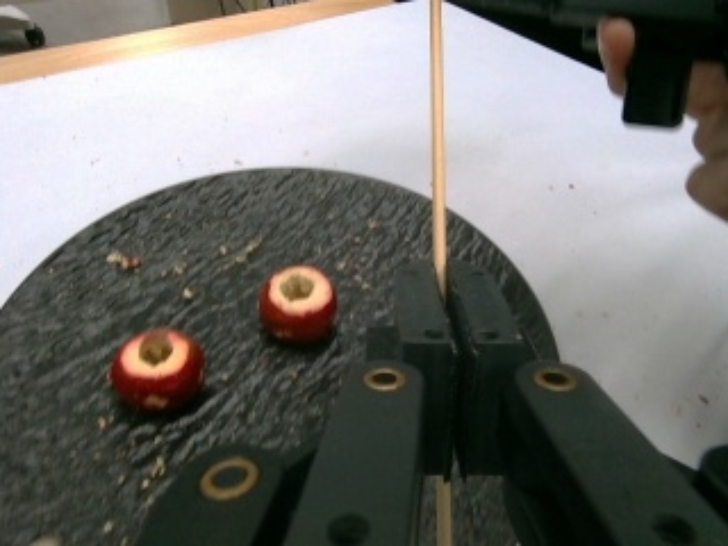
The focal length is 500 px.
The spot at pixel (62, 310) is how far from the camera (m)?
0.192 meters
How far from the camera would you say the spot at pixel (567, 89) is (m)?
0.412 meters
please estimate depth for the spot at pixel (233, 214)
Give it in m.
0.242 meters
